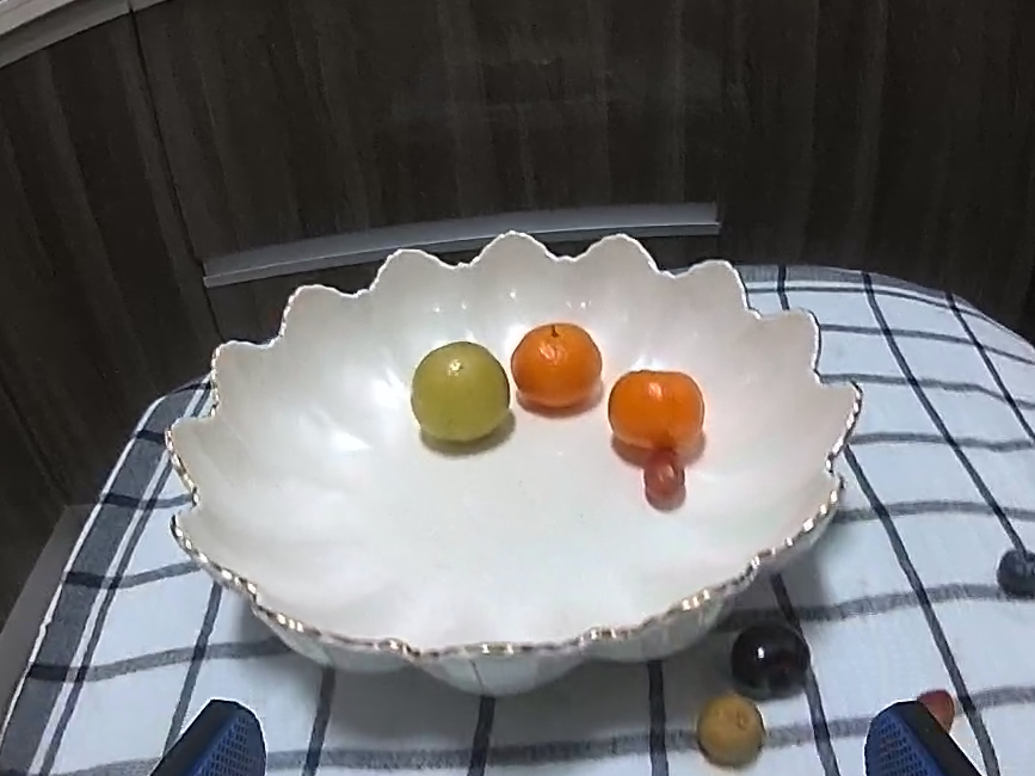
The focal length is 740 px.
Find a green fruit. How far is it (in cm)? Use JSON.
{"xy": [463, 394], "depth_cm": 33.5}
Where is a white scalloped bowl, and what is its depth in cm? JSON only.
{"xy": [497, 567], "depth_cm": 29.9}
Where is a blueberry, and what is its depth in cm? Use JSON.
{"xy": [1021, 572], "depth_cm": 26.5}
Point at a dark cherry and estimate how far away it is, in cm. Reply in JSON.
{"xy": [768, 653], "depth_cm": 24.4}
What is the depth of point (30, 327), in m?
0.763
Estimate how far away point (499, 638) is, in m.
0.270
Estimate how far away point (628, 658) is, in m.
0.227
